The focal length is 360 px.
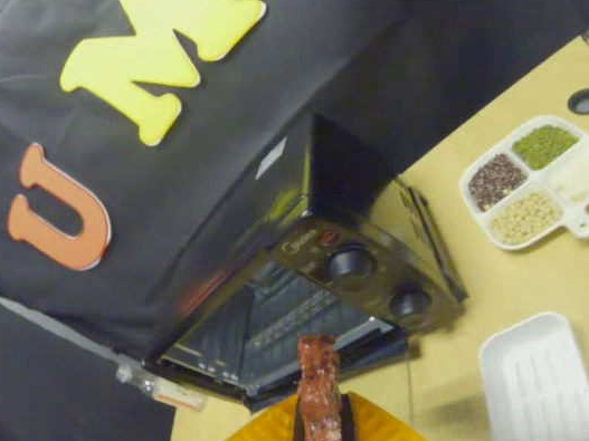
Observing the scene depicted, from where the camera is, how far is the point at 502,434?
18.0cm

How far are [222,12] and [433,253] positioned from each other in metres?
0.541

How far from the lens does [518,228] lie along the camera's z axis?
0.977ft

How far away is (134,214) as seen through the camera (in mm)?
697

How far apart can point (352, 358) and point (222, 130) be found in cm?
47.6

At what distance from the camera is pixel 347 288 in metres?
0.261

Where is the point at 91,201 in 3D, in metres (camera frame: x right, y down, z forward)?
(-0.436, -0.058, 0.681)

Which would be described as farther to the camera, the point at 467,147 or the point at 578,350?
the point at 467,147

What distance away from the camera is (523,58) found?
49.5 centimetres

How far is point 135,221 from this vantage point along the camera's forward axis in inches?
27.77

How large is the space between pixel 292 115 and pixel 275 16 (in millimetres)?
207

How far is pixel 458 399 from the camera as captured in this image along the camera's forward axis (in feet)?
0.829

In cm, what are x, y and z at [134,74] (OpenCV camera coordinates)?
(-29.4, -31.3, 55.8)

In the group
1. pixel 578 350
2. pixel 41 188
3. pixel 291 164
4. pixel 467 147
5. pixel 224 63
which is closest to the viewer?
pixel 578 350

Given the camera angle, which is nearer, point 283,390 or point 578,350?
point 578,350

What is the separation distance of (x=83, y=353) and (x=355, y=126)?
3.219ft

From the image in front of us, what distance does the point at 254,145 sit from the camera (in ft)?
2.046

